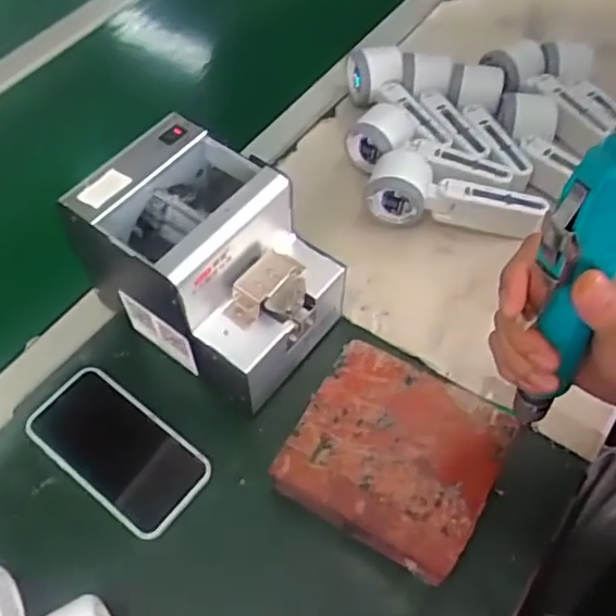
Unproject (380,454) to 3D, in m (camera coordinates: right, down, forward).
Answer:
(0.053, 0.107, 0.474)

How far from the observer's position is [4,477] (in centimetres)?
49.8

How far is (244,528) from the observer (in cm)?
48.5

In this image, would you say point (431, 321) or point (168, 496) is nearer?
point (168, 496)

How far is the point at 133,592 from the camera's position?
0.458 metres

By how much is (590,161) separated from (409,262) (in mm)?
314

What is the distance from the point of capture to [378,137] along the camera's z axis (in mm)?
634

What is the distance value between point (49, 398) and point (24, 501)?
0.267ft

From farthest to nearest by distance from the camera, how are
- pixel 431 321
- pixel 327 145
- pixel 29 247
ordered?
1. pixel 29 247
2. pixel 327 145
3. pixel 431 321

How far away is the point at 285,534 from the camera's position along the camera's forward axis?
1.594 feet

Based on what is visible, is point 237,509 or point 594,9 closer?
point 237,509

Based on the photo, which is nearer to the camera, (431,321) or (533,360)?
(533,360)

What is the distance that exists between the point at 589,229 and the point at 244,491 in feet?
1.041

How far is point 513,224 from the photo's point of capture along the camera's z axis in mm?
614

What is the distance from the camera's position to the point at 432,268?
1.998 feet

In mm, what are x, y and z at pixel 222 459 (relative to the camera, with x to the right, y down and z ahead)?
(-67, 119, 508)

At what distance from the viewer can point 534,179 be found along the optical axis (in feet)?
2.111

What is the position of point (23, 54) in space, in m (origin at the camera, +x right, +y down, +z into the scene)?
(-0.354, -0.315, 0.808)

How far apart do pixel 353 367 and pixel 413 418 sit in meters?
0.061

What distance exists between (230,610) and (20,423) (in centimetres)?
22.1

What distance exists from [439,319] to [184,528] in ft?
0.900

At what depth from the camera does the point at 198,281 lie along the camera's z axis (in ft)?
1.485

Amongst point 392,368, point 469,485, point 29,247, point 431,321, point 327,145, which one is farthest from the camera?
point 29,247
